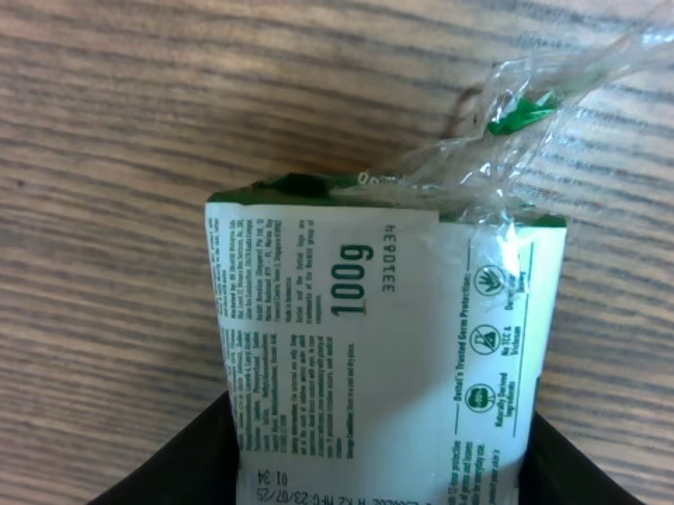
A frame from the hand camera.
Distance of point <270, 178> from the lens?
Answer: 9.8 centimetres
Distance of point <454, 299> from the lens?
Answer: 6.4 centimetres
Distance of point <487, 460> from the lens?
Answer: 6.8 centimetres
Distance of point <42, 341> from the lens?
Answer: 11.3 centimetres
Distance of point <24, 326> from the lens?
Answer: 11.4 centimetres
